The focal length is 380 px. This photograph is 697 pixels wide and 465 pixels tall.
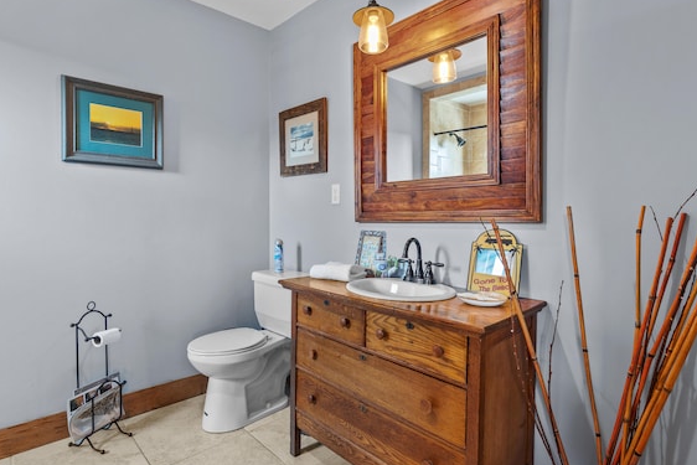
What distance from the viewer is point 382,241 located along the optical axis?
2024 mm

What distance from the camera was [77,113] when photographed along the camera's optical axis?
2.04 metres

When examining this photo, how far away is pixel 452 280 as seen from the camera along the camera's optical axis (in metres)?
1.73

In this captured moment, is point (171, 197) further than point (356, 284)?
Yes

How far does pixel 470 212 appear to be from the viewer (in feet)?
5.35

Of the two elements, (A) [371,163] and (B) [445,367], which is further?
(A) [371,163]

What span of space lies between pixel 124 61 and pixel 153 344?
5.44 ft

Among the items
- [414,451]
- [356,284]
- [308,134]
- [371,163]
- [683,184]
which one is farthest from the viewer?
[308,134]

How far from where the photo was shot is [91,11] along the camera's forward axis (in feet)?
6.79

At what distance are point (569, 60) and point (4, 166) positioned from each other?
251cm

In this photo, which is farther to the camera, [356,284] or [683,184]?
[356,284]

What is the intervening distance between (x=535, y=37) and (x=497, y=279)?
3.05 feet

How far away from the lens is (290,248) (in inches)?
104

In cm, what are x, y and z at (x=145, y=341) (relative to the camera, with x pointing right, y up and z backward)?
(-121, -65, -231)

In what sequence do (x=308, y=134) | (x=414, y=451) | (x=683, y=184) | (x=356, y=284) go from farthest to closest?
(x=308, y=134) > (x=356, y=284) > (x=414, y=451) > (x=683, y=184)

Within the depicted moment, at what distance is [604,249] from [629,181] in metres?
0.24

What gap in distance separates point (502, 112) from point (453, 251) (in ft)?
2.03

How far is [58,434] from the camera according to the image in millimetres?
2020

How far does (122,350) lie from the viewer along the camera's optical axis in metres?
2.23

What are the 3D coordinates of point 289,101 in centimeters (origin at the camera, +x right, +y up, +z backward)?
(-40, 90, -263)

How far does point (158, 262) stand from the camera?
234 cm

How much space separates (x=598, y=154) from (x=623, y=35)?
0.39 meters

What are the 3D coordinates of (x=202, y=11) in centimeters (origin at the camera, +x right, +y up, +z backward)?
(-94, 142, -246)
